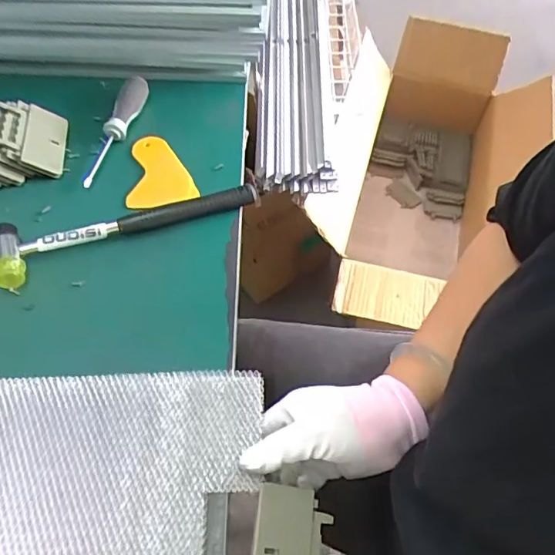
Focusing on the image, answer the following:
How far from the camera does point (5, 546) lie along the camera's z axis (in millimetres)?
337

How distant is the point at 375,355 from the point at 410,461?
21.2 centimetres

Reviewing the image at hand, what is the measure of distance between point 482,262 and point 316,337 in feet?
0.737

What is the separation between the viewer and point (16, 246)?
46.5 centimetres

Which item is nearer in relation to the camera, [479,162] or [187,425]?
[187,425]

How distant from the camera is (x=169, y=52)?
593mm

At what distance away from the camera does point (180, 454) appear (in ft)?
1.250

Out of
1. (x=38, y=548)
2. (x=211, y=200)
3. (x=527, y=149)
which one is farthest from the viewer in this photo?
(x=527, y=149)

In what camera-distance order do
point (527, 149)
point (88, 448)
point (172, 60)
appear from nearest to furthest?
point (88, 448) < point (172, 60) < point (527, 149)

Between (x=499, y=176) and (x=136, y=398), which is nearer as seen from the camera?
(x=136, y=398)

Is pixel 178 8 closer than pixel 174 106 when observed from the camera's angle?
Yes

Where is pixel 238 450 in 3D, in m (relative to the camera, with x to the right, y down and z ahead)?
(-0.029, 0.128, 0.386)

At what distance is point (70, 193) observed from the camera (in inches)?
20.59

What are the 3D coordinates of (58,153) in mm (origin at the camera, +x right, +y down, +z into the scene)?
(-230, -130, 546)

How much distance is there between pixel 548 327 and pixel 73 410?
326 millimetres

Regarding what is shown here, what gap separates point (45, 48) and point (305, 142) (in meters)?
0.894

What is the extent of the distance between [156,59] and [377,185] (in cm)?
79.6

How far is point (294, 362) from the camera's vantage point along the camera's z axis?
58.3cm

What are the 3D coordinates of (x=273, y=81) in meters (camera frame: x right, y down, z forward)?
(-0.009, -0.420, 1.117)

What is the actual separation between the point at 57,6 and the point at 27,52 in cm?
8.0

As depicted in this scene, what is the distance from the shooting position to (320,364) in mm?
580

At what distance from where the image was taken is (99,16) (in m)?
0.542

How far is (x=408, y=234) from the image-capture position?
1223mm
